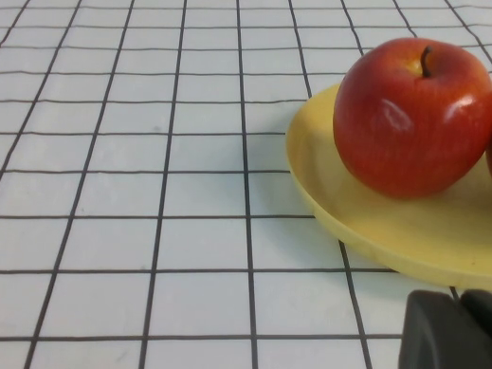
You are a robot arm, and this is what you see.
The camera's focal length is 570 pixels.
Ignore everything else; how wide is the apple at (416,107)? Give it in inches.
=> 3.0 inches.
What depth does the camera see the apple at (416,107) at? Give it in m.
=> 0.266 meters.
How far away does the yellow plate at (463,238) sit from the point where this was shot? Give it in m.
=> 0.294 meters.
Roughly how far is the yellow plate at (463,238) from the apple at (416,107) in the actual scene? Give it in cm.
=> 7.5 centimeters.
